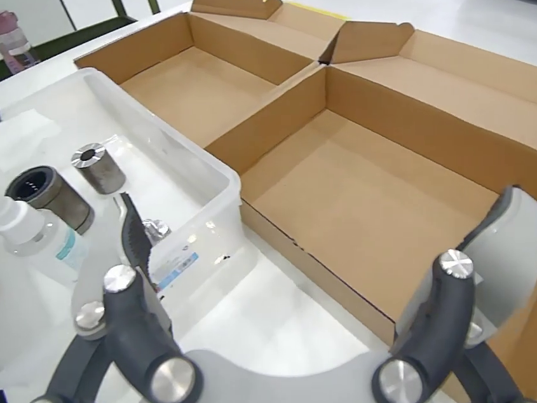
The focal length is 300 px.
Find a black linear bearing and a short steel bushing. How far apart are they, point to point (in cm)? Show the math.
Black linear bearing: pixel (47, 197), depth ≈ 28.4 cm
Short steel bushing: pixel (98, 169), depth ≈ 33.6 cm
Difference across the image ≈ 3.2 cm
Depth difference = 33.6 − 28.4 = 5.2 cm
Distance = √(difference across the image² + depth difference²) = √(3.2² + 5.2²) = 6.1 cm
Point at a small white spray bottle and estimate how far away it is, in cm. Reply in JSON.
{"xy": [24, 232], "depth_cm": 21.1}
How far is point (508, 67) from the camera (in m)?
0.441
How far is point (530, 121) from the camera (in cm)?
35.1
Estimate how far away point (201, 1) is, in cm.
54.8
